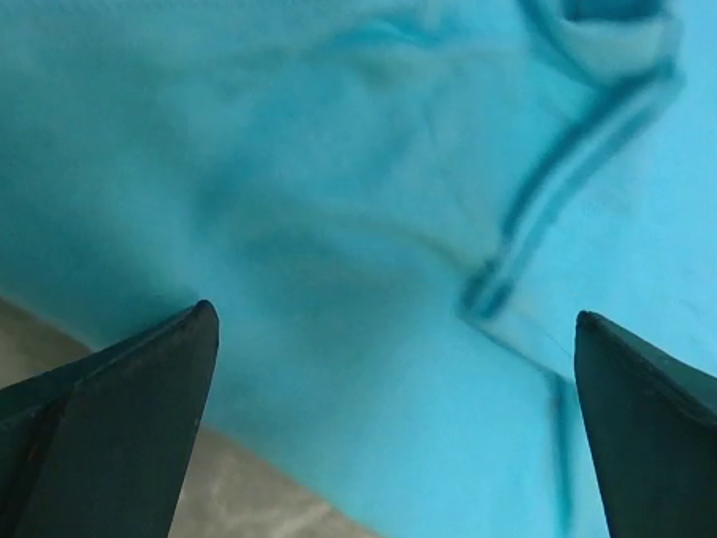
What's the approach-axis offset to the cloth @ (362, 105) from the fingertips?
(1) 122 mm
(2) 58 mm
2
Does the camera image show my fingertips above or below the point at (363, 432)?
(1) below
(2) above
2
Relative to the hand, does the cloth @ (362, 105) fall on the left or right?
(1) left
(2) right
1
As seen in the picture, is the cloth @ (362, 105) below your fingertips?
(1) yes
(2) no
2
